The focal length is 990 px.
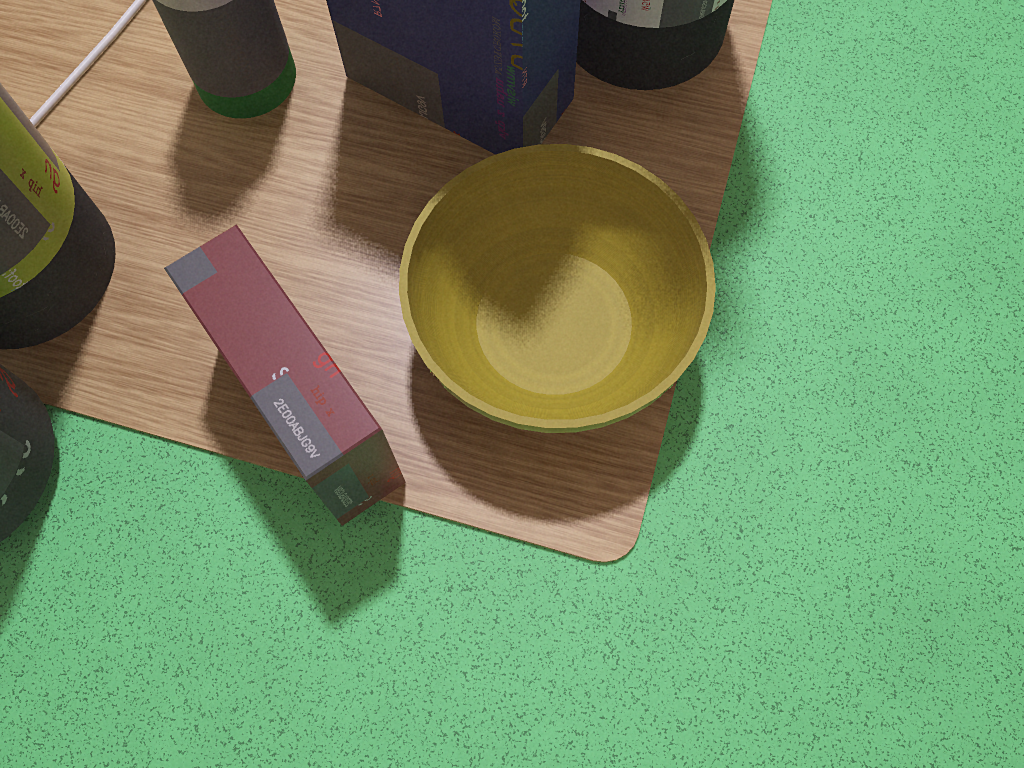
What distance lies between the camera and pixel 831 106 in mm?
434

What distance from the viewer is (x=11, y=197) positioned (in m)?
0.33

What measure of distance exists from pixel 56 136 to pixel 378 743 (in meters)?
0.29

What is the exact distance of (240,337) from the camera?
32.4cm

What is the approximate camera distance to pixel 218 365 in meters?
0.39

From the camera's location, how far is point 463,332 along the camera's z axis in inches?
15.22

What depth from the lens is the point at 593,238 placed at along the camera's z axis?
1.309 feet

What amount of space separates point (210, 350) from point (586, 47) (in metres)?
0.20

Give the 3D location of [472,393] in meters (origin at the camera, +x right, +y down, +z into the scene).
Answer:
(-0.015, 0.003, 0.363)

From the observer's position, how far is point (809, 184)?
421mm

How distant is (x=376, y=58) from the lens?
1.353ft

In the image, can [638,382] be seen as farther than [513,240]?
No

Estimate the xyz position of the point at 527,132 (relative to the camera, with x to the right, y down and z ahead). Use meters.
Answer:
(0.006, -0.102, 0.402)

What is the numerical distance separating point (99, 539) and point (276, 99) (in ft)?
0.66

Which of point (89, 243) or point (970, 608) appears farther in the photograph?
point (89, 243)

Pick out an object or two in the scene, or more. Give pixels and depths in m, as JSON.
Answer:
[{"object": "bowl", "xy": [557, 287], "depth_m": 0.398}]

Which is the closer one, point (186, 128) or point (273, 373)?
point (273, 373)

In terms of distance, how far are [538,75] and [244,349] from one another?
6.12 inches
